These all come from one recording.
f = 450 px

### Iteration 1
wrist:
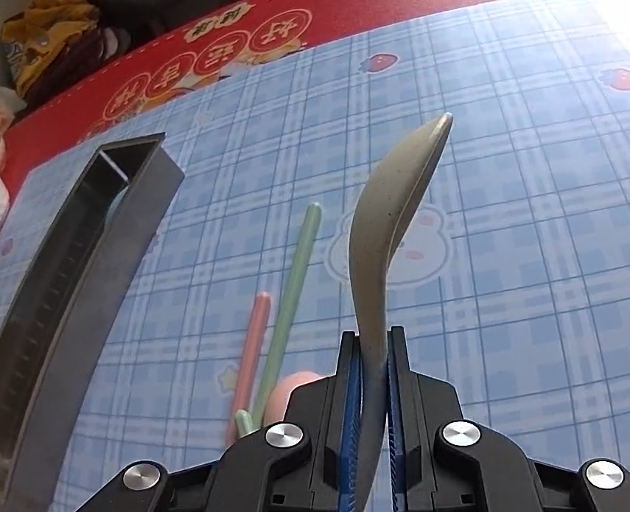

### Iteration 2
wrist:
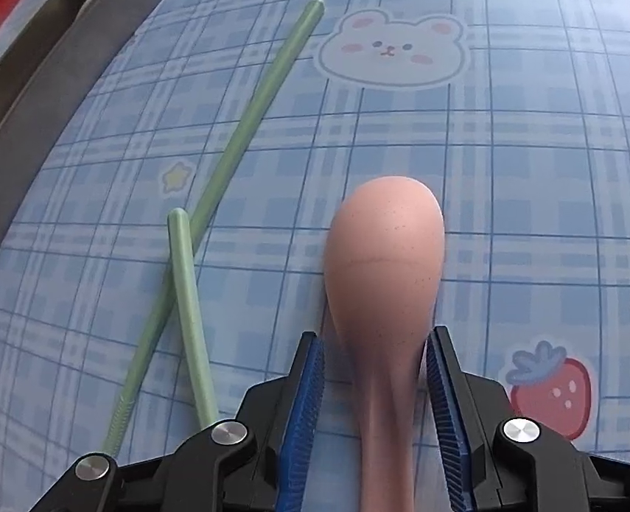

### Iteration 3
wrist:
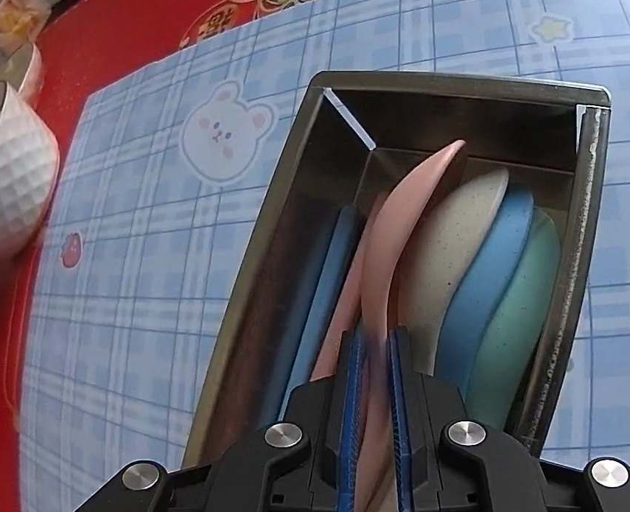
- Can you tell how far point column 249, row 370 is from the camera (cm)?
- 14.0 cm
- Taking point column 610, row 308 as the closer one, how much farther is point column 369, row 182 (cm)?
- 5.4 cm
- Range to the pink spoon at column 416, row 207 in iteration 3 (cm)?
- 11.9 cm
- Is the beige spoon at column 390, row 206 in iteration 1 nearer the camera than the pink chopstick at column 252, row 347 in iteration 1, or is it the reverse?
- The beige spoon
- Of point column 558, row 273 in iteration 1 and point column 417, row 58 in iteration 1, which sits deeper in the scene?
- Point column 417, row 58 in iteration 1
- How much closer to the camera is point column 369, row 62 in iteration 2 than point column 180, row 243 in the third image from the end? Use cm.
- 12.8 cm
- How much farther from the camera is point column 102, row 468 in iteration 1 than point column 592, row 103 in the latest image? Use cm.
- 13.7 cm
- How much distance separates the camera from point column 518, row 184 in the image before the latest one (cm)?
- 13.8 cm
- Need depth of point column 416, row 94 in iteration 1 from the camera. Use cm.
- 28.9 cm
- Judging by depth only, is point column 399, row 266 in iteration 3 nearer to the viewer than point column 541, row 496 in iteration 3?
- Nope
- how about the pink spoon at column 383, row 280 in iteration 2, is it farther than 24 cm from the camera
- Nope
